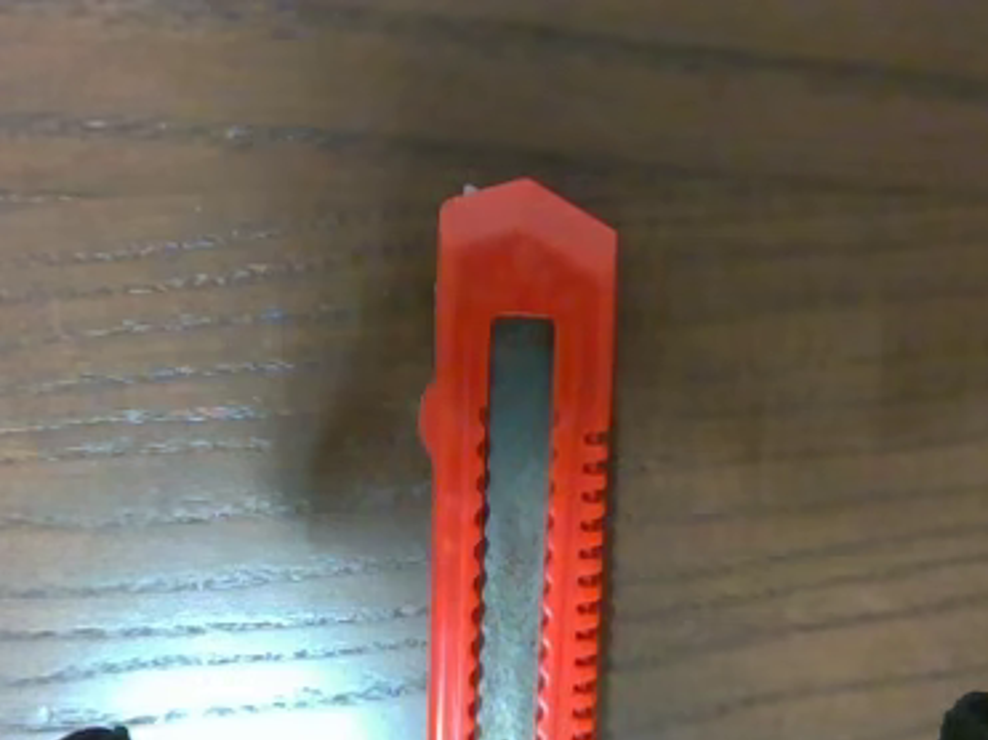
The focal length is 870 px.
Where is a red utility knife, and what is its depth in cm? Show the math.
Location: (520, 389)
Edges: (432, 566), (602, 577)
Apparent size = √((602 - 432)² + (577 - 566)²) = 170 px
Actual size ≈ 2.5 cm
Distance = focal length × actual size / apparent size = 870 × 2.5 / 170 = 12.8 cm
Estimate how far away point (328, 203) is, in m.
0.122
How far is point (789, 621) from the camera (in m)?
0.134
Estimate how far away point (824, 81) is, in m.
0.118
